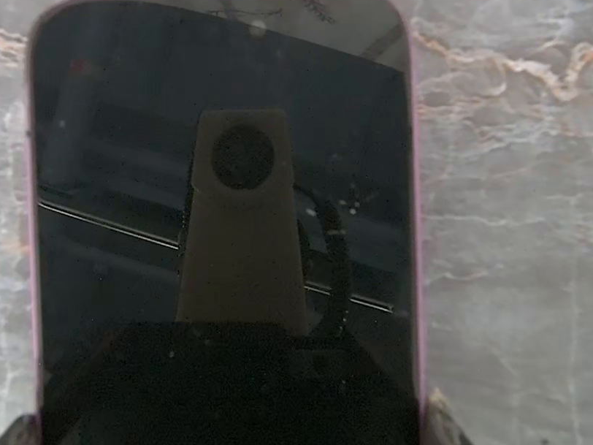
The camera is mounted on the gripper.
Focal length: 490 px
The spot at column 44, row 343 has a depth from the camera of 87 mm.
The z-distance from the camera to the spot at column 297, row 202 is 89 mm.
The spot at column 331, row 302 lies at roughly 90 mm from the camera.
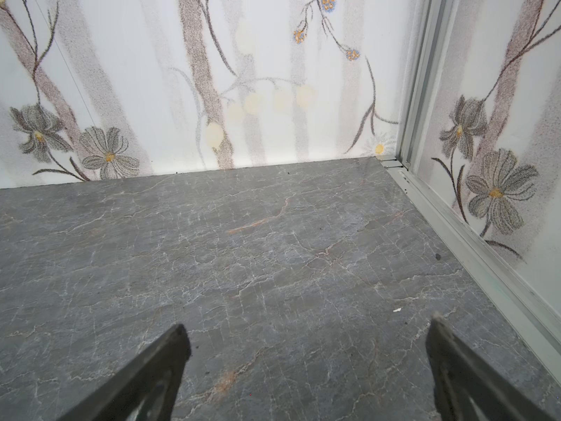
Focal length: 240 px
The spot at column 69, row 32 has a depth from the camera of 397 mm.
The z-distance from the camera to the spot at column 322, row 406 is 172 mm.
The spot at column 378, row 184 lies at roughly 383 mm from the camera.
